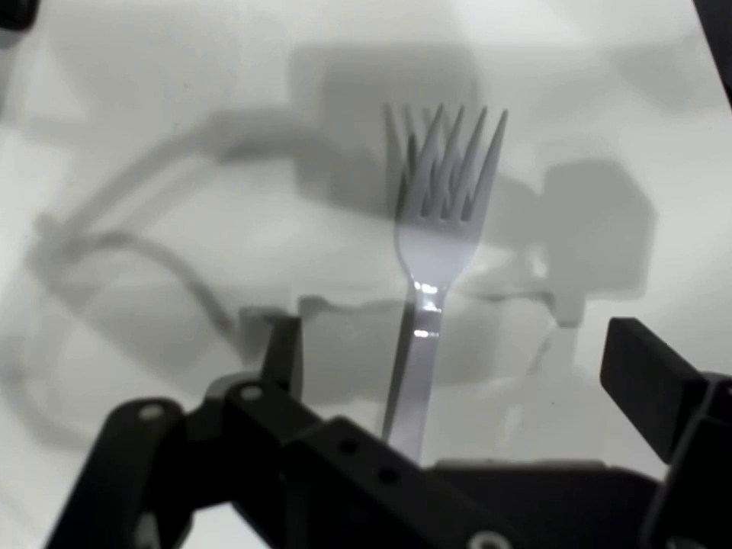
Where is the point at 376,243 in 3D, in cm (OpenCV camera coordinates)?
(0.3, -1.0, 17.3)

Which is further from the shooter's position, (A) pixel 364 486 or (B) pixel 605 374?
(B) pixel 605 374

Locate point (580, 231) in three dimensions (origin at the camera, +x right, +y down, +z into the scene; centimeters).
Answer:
(6.6, -1.3, 17.6)

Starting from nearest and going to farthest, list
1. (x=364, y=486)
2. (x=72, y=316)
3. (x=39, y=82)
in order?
1. (x=364, y=486)
2. (x=39, y=82)
3. (x=72, y=316)

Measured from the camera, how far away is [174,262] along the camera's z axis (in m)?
0.172

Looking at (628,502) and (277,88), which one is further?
(277,88)

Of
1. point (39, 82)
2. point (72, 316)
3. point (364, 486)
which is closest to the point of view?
point (364, 486)

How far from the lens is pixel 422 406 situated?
0.630ft

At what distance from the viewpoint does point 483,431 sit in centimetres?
19.8

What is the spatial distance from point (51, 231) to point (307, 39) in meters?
0.096

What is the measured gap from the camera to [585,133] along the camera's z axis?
0.546 feet

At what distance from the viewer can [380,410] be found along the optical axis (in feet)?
0.630

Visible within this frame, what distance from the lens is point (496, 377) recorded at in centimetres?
19.1

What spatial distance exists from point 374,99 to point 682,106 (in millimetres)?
89

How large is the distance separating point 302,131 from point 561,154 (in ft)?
0.251

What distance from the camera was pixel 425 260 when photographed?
174 millimetres

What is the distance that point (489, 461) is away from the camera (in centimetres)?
20.2

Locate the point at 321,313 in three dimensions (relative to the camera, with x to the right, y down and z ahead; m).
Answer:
(-0.014, 0.012, 0.180)

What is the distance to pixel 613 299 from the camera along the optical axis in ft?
0.604

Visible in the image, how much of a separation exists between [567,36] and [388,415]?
0.129 m

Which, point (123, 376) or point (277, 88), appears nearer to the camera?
point (277, 88)

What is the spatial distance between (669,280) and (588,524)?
123mm
